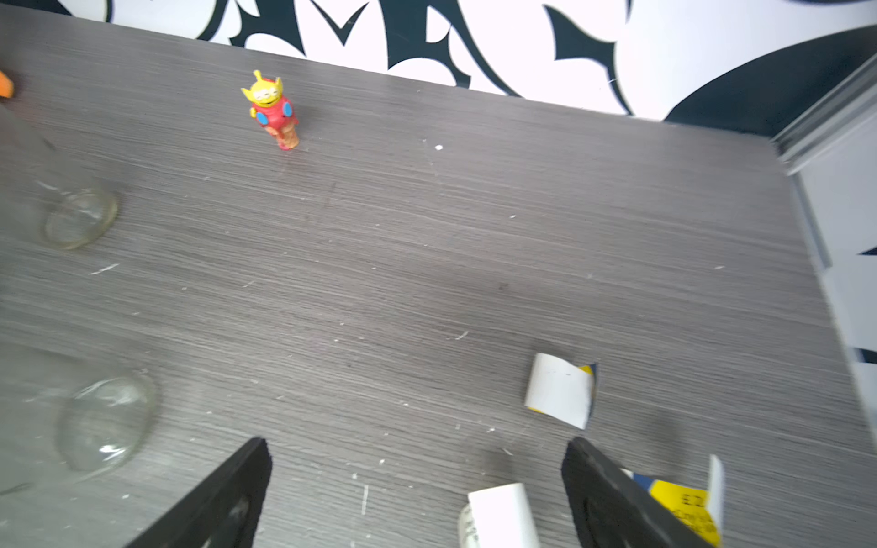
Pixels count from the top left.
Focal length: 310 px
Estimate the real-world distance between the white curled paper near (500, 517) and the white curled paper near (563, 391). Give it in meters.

0.089

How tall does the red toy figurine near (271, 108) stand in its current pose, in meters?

0.074

